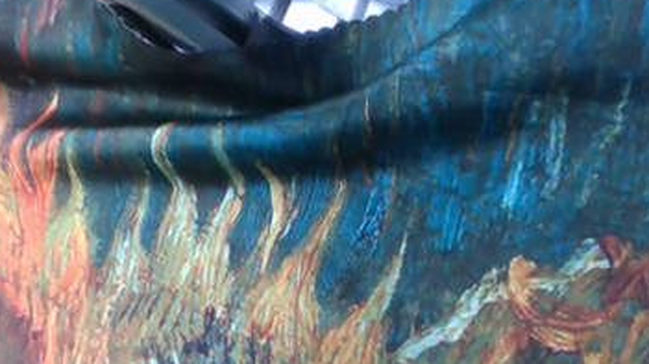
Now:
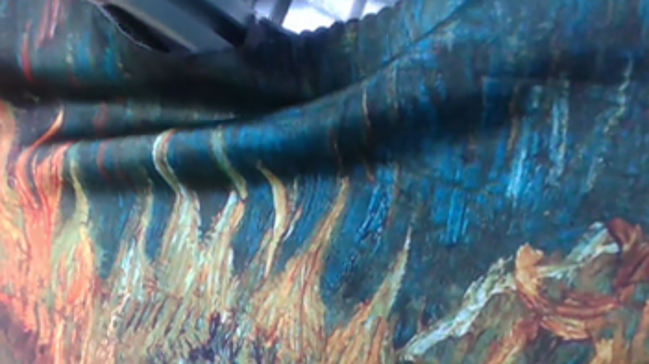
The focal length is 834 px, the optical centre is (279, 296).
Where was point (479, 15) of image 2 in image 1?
[483, 29]
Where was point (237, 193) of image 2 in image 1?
[235, 189]
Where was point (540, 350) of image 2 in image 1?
[530, 359]
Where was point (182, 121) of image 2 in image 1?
[180, 113]
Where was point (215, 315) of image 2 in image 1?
[210, 309]
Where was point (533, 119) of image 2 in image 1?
[531, 132]
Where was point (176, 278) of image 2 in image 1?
[172, 270]
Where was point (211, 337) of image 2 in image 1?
[206, 331]
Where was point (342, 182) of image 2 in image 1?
[340, 183]
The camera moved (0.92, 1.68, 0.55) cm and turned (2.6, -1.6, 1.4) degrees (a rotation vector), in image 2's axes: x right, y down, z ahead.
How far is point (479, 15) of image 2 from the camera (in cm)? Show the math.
In image 1: (483, 29)
Lens distortion: small
Without the rotation = (483, 29) rotated by (-2.6, 1.6, -1.4) degrees = (499, 63)
Shift in y = 63 − 15 = 48 px
Pixels from centre = 63 − 296 = -233 px
Depth = (focal length × move down − pixels from centre × move ahead) / shift = (834 × 1.68 − (-233) × 0.55) / 48 = (1401.12 − (-128.15)) / 48 = 1529.27 / 48 = 31.9 cm
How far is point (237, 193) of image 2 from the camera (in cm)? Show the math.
In image 1: (235, 189)
Lens distortion: small
Without the rotation = (235, 189) rotated by (-2.6, 1.6, -1.4) degrees = (256, 228)
Shift in y = 228 − 193 = 35 px
Pixels from centre = 228 − 296 = -68 px
Depth = (focal length × move down − pixels from centre × move ahead) / shift = (834 × 1.68 − (-68) × 0.55) / 35 = (1401.12 − (-37.4)) / 35 = 1438.52 / 35 = 41.1 cm
